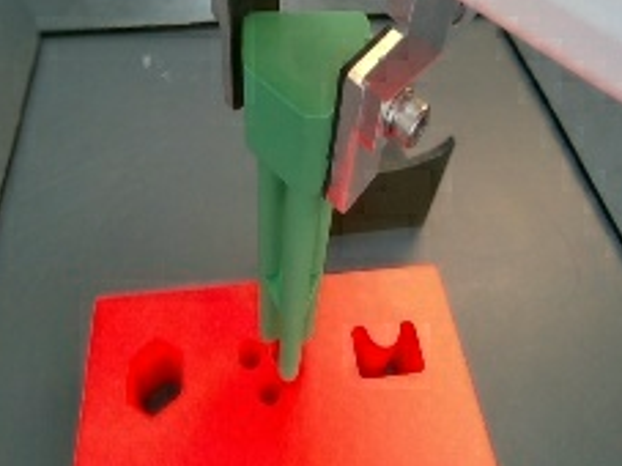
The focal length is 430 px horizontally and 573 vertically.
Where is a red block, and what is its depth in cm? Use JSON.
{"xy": [190, 431], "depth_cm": 23.8}
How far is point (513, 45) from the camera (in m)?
0.501
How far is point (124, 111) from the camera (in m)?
0.425
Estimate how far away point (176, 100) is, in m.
0.434
